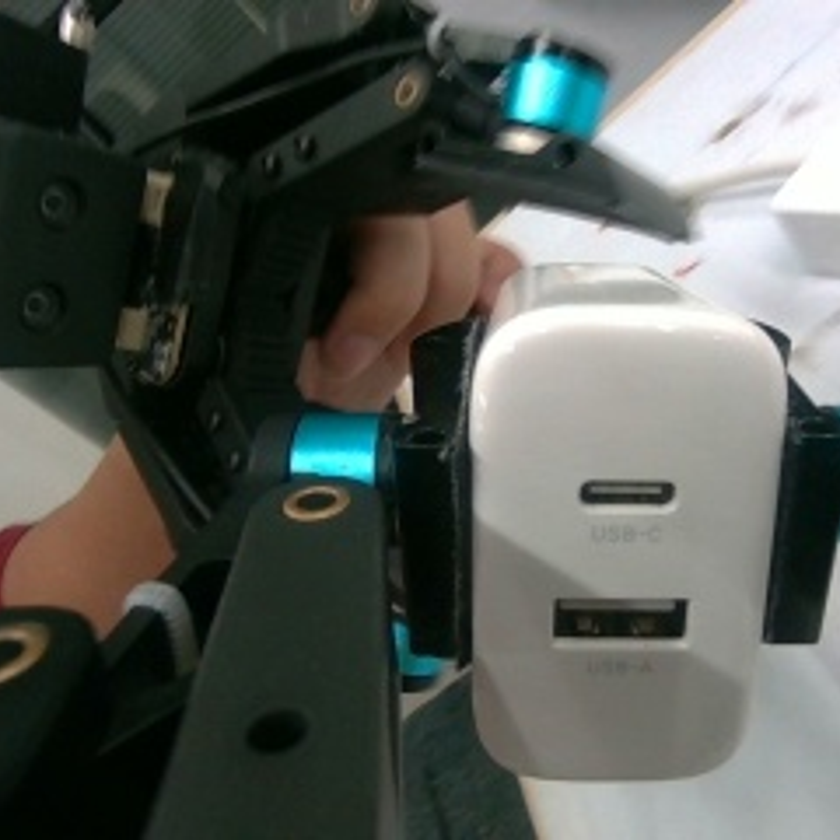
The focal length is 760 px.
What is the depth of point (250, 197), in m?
0.15
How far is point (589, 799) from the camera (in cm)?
19.3
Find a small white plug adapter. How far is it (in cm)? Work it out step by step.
Location: (628, 393)
Edges: (474, 523), (771, 523)
Size in pixels = 771 - 474 = 297 px
Actual size ~ 3.3 cm
Distance = focal length * actual size / size in pixels = 760 * 3.3 / 297 = 8.4 cm
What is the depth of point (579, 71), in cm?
11.4
